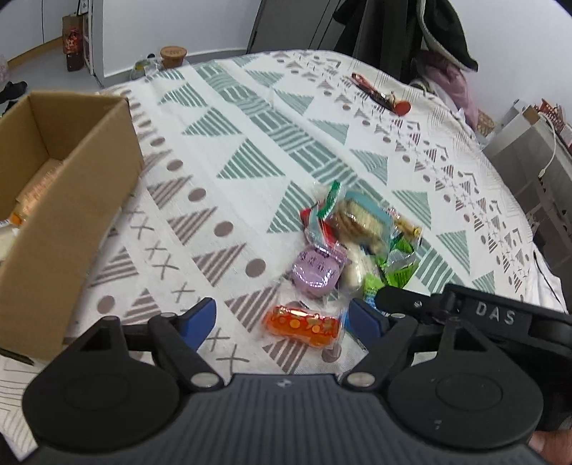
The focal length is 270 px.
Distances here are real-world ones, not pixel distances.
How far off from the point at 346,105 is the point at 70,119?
1.382 ft

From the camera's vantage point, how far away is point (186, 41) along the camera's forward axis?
104.7 cm

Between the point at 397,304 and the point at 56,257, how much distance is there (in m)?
0.214

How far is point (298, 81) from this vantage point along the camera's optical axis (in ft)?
1.401

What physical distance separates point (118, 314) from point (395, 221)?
0.283 meters

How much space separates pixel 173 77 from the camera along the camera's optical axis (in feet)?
1.124

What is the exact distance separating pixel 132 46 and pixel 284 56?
0.969m

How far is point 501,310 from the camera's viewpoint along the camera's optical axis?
3.59 inches

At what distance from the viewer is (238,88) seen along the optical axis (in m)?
0.368

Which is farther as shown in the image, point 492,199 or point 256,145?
point 492,199

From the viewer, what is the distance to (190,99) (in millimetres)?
328

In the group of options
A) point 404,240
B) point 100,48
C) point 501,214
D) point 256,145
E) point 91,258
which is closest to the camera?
point 91,258

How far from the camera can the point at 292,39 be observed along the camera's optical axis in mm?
1150

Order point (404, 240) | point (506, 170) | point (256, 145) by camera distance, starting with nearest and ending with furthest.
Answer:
point (404, 240), point (256, 145), point (506, 170)

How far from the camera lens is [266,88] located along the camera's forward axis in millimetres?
387

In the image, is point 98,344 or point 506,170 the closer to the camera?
point 98,344

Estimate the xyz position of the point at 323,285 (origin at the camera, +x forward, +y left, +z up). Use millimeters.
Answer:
(205, -31, -36)

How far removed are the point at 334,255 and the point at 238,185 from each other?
0.125m

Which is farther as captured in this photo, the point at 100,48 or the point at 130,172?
the point at 100,48

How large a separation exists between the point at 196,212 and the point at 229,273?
67 mm

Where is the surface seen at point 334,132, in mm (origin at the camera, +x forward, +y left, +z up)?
(365, -75, 156)

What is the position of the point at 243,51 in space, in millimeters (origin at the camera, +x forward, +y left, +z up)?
(1359, 248, 1175)

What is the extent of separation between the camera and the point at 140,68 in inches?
34.90
